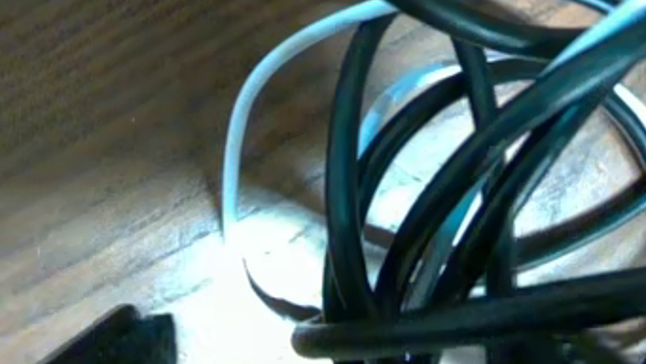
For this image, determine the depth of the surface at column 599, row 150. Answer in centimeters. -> 14.6 centimeters.
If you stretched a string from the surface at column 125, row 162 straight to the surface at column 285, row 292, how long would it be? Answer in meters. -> 0.046 meters.
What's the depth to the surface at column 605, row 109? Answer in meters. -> 0.141 meters.
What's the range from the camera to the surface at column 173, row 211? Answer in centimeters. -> 13.4 centimeters.
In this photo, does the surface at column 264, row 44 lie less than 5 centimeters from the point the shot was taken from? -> No.
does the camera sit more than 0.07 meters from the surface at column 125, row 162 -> Yes.
